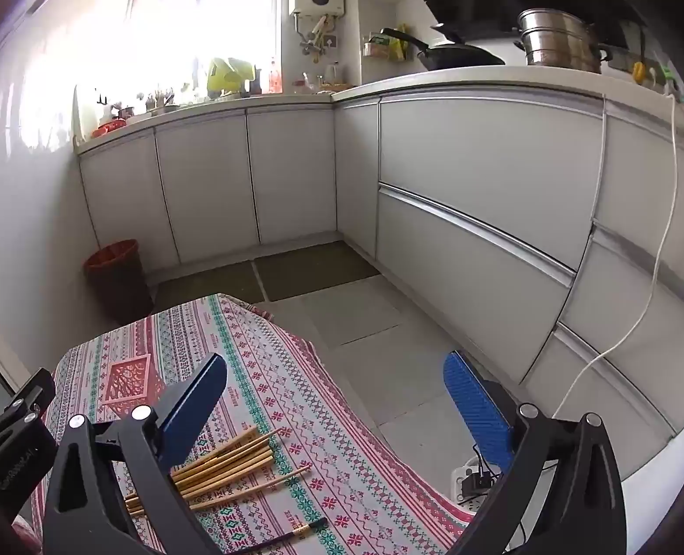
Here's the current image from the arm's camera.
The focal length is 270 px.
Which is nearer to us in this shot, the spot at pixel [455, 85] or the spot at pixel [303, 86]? the spot at pixel [455, 85]
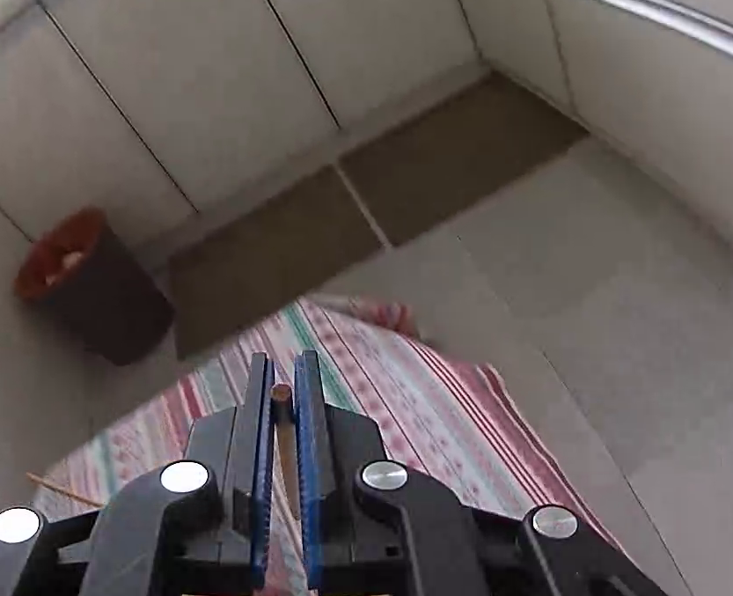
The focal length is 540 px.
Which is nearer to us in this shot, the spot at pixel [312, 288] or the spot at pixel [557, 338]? the spot at pixel [557, 338]
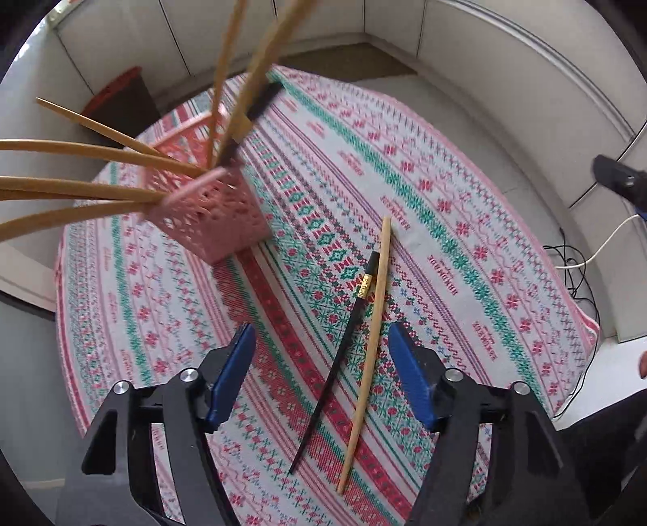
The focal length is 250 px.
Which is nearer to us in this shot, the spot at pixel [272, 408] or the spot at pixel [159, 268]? the spot at pixel [272, 408]
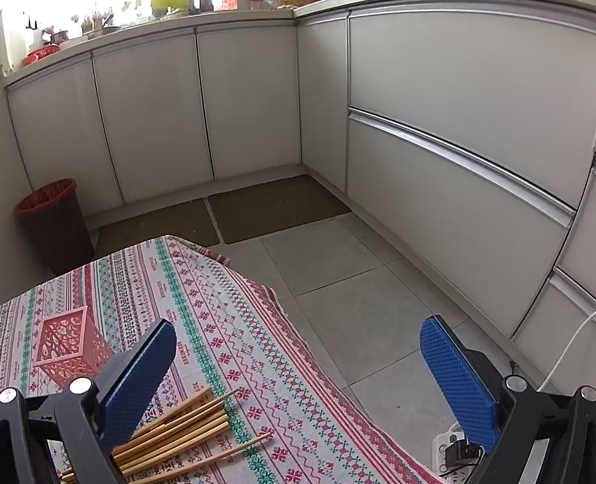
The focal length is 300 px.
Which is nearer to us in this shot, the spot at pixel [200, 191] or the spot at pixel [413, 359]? the spot at pixel [413, 359]
